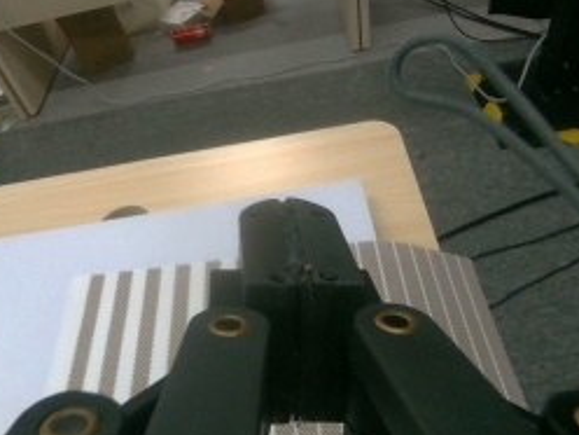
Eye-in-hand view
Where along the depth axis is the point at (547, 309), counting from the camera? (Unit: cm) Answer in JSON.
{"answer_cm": 102.4}

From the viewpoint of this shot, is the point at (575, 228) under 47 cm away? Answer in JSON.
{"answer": false}

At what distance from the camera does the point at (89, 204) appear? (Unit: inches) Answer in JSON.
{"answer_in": 17.8}

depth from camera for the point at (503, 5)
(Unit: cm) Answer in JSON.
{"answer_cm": 141.0}

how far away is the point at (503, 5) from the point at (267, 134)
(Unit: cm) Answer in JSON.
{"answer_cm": 71.8}

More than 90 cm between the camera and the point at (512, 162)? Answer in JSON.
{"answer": true}

